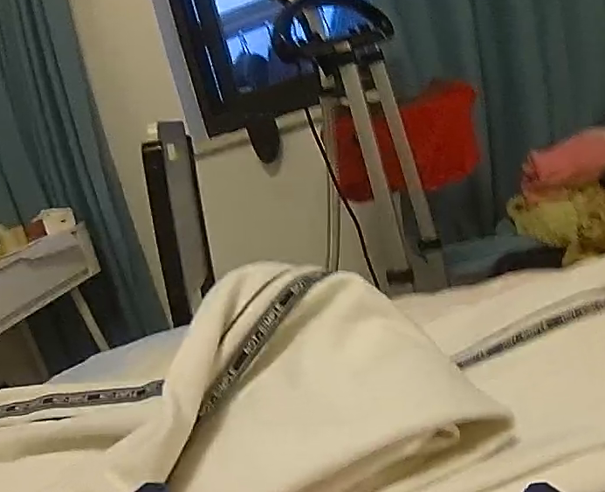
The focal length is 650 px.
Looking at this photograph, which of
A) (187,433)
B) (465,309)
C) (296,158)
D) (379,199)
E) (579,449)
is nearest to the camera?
(579,449)

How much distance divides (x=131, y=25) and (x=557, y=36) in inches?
49.64

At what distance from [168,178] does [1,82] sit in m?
1.24

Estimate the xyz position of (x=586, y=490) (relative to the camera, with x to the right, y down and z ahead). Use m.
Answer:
(0.154, 0.129, 0.310)

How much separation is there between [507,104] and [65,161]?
1.37m

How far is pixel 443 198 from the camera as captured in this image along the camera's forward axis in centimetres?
157.5

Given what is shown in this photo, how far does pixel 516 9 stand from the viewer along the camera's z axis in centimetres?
146.2

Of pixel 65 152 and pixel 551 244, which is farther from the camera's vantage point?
pixel 65 152

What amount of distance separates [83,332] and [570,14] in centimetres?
174.7

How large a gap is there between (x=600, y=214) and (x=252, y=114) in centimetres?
108.4

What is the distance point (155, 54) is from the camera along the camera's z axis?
194.3cm

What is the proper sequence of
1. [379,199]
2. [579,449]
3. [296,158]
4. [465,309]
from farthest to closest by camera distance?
[296,158], [379,199], [465,309], [579,449]

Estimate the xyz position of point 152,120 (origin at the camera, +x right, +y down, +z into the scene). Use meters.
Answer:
(-0.476, -0.407, 2.006)

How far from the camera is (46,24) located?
1.92 m

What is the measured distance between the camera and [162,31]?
1.91 meters

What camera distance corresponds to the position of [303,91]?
6.056 ft

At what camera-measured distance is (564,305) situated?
0.53 m

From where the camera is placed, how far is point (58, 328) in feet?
6.88

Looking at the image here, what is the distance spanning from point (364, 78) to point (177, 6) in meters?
1.00

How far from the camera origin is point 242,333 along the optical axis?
44.8 centimetres

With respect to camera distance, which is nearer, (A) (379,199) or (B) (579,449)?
(B) (579,449)

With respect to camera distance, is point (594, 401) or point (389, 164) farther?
point (389, 164)

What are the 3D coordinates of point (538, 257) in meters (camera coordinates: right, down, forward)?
(0.486, 0.015, 1.285)
